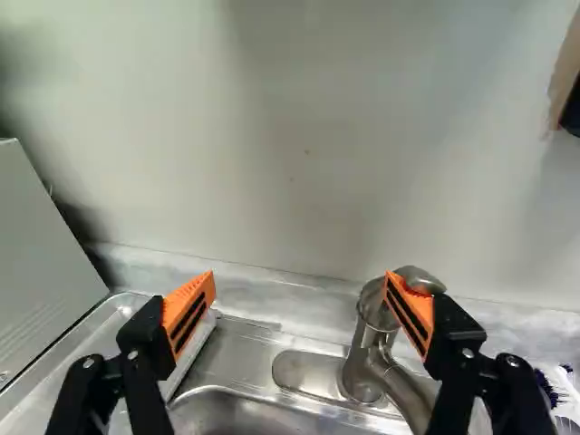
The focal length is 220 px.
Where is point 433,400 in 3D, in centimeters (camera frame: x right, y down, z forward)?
(9.0, 11.4, 14.0)

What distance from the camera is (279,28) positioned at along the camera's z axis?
0.685ft

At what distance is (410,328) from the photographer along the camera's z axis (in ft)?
0.457

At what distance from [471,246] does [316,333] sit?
10.58 inches

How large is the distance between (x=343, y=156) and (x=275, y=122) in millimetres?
89

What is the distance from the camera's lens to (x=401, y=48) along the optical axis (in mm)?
197

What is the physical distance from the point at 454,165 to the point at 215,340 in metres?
0.428

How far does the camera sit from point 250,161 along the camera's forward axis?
287 mm

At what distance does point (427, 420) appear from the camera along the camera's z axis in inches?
5.12

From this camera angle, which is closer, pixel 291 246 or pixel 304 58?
pixel 304 58

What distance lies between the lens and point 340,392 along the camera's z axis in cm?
29.3

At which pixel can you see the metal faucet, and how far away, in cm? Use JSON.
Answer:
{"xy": [362, 368], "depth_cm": 24.3}

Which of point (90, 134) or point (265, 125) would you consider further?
point (90, 134)

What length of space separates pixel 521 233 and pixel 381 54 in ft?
0.868

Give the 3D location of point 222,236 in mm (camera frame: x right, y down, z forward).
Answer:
(-128, 13, 366)

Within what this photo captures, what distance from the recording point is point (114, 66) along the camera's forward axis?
260 millimetres

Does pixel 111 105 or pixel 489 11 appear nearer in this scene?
pixel 489 11

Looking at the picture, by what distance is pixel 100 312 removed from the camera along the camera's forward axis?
0.395m
